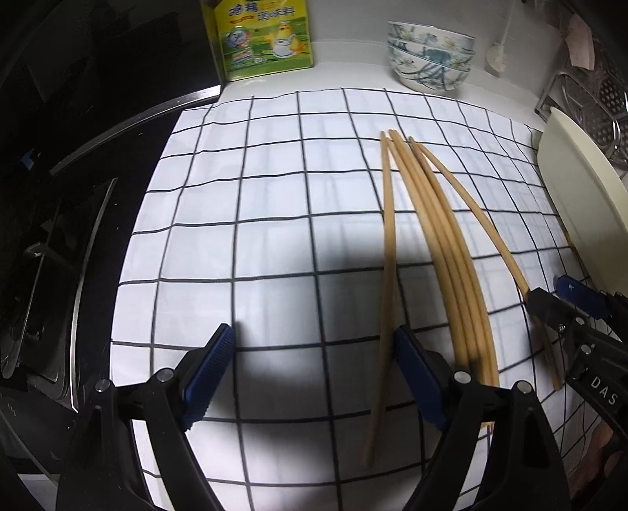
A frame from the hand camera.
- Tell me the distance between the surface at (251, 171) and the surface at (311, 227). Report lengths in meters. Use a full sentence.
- The segment joining the surface at (251, 171) and the surface at (311, 227) has a length of 0.067 m.
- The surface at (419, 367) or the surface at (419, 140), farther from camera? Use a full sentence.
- As for the surface at (419, 367) and the surface at (419, 140), the farther away is the surface at (419, 140).
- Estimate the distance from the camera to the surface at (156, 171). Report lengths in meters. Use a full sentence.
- Measured from the camera, the surface at (156, 171) is 0.164 m away.
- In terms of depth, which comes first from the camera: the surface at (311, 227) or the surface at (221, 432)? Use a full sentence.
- When the surface at (311, 227) and the surface at (221, 432) are compared by distance to the camera, the closer is the surface at (221, 432).
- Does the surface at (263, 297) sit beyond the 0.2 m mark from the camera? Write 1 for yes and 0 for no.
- 0
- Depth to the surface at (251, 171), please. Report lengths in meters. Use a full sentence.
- The estimated depth of the surface at (251, 171) from the camera is 0.166 m.
